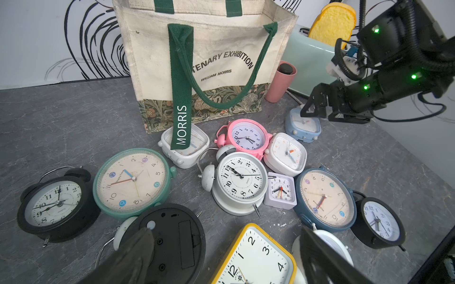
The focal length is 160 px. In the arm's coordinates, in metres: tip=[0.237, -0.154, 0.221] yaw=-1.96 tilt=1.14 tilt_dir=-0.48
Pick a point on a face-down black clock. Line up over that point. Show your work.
Face-down black clock: at (172, 243)
Where the gripper would land: (204, 257)
Gap right in the image ≈ -0.047 m
Gap up in the image ≈ 0.015 m
Image right, in the arm's axes = (cos(yaw), sin(yaw)) = (cos(-1.96), sin(-1.96)) = (-0.379, -0.925)
Image up, in the arm's axes = (-sin(yaw), cos(yaw)) = (0.925, -0.379)
Move = gap right × image right + gap up × image up = -0.047 × (-0.379, -0.925) + 0.015 × (0.925, -0.379) = (0.032, 0.038) m
Target = tip + move = (0.237, -0.154) + (0.032, 0.038) = (0.269, -0.116) m
Length of the move = √(0.032² + 0.038²) = 0.050 m
Lined up already (within 0.02 m)? 0.050 ≥ 0.02, so no
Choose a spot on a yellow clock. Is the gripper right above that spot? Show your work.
Yellow clock: at (253, 258)
Where the gripper would land: (204, 257)
Gap right in the image ≈ 0.080 m
Gap up in the image ≈ 0.002 m
Image right, in the arm's axes = (cos(yaw), sin(yaw)) = (cos(-1.96), sin(-1.96)) = (-0.379, -0.925)
Image up, in the arm's axes = (-sin(yaw), cos(yaw)) = (0.925, -0.379)
Move = gap right × image right + gap up × image up = 0.080 × (-0.379, -0.925) + 0.002 × (0.925, -0.379) = (-0.028, -0.075) m
Target = tip + move = (0.237, -0.154) + (-0.028, -0.075) = (0.209, -0.229) m
Length of the move = √((-0.028)² + (-0.075)²) = 0.080 m
Lined up (within 0.02 m)? 0.080 ≥ 0.02, so no
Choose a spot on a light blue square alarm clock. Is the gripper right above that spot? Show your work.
Light blue square alarm clock: at (304, 125)
Where the gripper would land: (204, 257)
Gap right in the image ≈ 0.257 m
Gap up in the image ≈ 0.293 m
Image right, in the arm's axes = (cos(yaw), sin(yaw)) = (cos(-1.96), sin(-1.96)) = (-0.379, -0.925)
Image up, in the arm's axes = (-sin(yaw), cos(yaw)) = (0.925, -0.379)
Move = gap right × image right + gap up × image up = 0.257 × (-0.379, -0.925) + 0.293 × (0.925, -0.379) = (0.174, -0.349) m
Target = tip + move = (0.237, -0.154) + (0.174, -0.349) = (0.411, -0.503) m
Length of the move = √(0.174² + (-0.349)²) = 0.390 m
Lined up (within 0.02 m)? 0.390 ≥ 0.02, so no
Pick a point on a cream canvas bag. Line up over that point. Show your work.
Cream canvas bag: at (209, 61)
Where the gripper would land: (204, 257)
Gap right in the image ≈ -0.023 m (measured parallel to the ground, though from here the point appears right of the landing spot)
Gap up in the image ≈ 0.280 m
Image right, in the arm's axes = (cos(yaw), sin(yaw)) = (cos(-1.96), sin(-1.96)) = (-0.379, -0.925)
Image up, in the arm's axes = (-sin(yaw), cos(yaw)) = (0.925, -0.379)
Move = gap right × image right + gap up × image up = -0.023 × (-0.379, -0.925) + 0.280 × (0.925, -0.379) = (0.268, -0.085) m
Target = tip + move = (0.237, -0.154) + (0.268, -0.085) = (0.505, -0.239) m
Length of the move = √(0.268² + (-0.085)²) = 0.281 m
Lined up already (within 0.02 m)? 0.281 ≥ 0.02, so no
